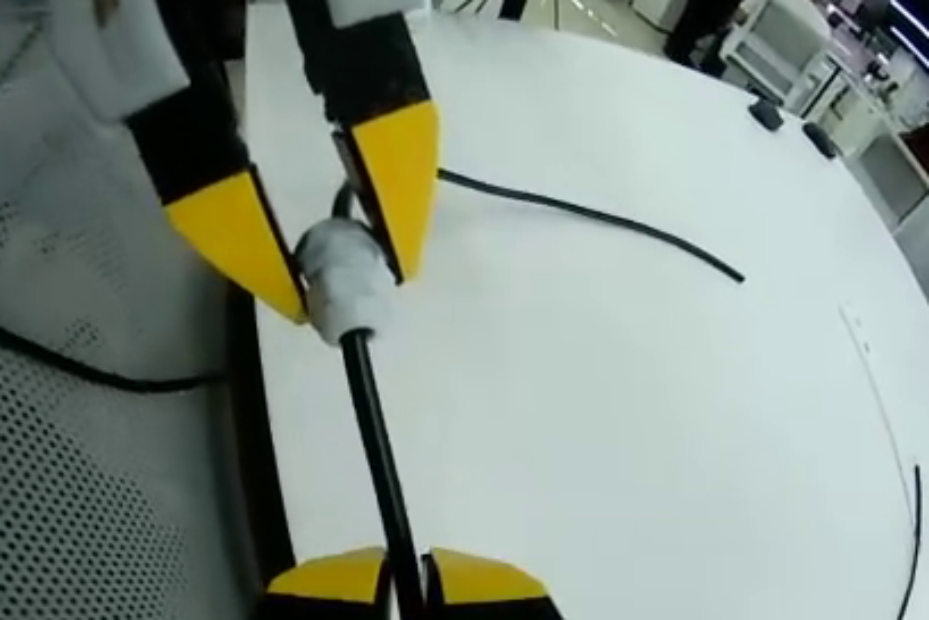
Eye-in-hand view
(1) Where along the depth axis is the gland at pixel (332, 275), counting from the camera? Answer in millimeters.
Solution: 109 millimeters.
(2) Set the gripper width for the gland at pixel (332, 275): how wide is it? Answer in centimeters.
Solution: 2.1 centimeters.
